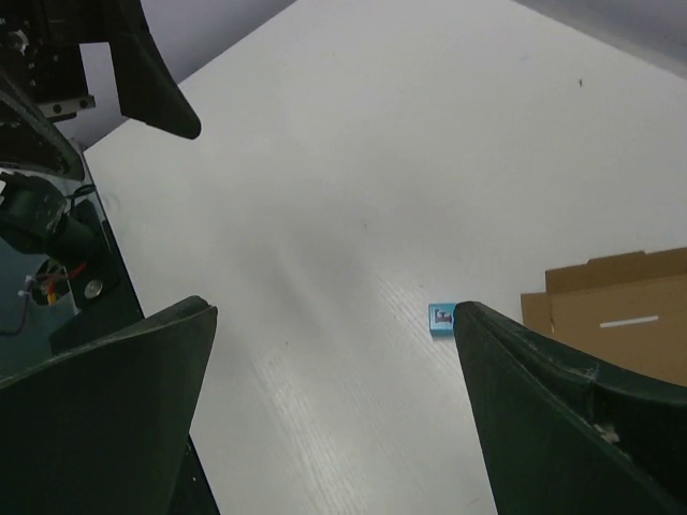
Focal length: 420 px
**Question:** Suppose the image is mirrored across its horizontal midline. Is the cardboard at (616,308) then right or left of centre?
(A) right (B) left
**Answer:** (A)

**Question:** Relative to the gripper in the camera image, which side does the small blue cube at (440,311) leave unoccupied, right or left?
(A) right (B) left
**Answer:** (B)

